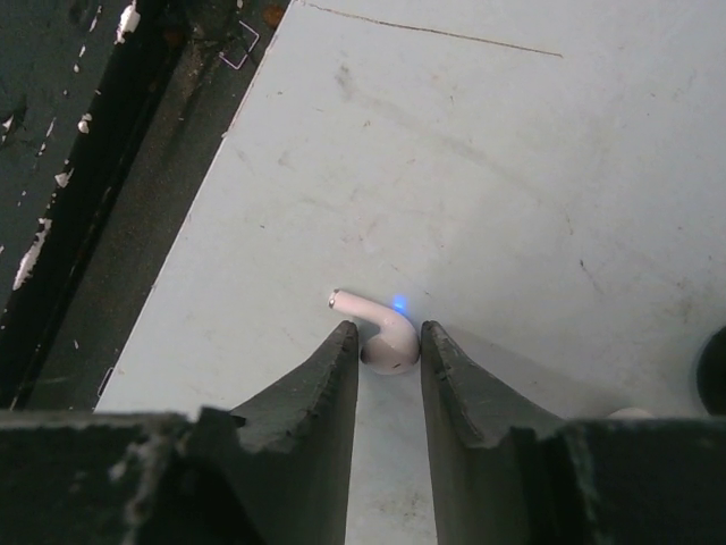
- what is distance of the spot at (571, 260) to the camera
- 5.7 inches
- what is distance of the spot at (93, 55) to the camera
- 5.5 inches
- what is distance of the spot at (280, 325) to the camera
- 6.1 inches
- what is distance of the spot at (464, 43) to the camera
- 5.3 inches
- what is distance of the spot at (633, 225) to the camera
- 5.6 inches
